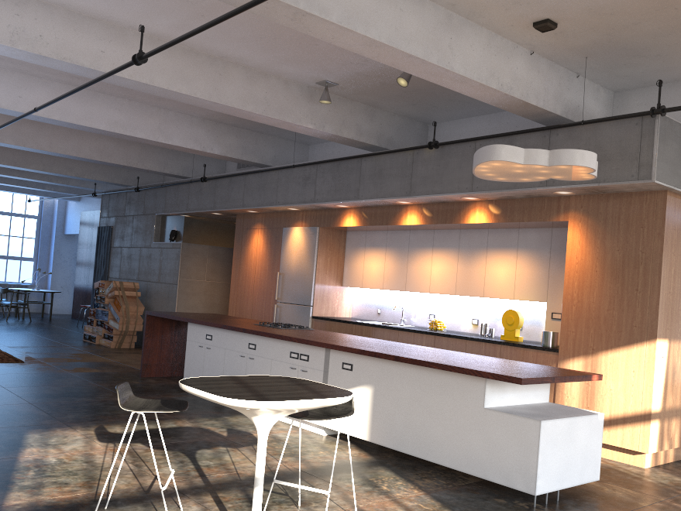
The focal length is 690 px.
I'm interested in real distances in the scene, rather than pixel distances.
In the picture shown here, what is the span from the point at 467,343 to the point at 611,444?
7.00ft

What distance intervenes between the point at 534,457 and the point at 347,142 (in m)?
5.41

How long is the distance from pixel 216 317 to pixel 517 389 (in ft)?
17.1

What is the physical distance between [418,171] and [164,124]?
4217 mm

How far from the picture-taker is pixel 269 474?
5.44 metres

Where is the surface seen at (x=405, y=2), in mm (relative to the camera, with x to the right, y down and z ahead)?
(527, -2040, 5585)

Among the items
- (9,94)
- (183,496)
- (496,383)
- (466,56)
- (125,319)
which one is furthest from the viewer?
(125,319)

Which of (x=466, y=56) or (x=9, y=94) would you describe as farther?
(x=9, y=94)

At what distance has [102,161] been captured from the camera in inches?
506

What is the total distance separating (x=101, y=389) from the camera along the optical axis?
885 cm

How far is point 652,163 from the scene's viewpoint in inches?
241

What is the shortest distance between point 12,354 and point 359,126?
702 centimetres

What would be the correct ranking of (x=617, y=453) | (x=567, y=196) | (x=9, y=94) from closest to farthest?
(x=617, y=453) < (x=567, y=196) < (x=9, y=94)

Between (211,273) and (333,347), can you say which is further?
(211,273)

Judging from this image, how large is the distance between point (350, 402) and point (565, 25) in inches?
151

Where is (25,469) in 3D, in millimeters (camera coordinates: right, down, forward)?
(-2316, 1581, 5167)

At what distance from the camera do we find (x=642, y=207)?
6.65 metres

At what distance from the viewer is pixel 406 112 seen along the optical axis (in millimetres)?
9375

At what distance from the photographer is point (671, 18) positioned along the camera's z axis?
5606mm

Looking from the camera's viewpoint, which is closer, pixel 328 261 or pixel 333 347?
pixel 333 347

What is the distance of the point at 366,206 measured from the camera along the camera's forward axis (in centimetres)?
987

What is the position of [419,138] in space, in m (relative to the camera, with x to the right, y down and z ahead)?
(1.13, -1.66, 9.80)

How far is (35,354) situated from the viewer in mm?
11720
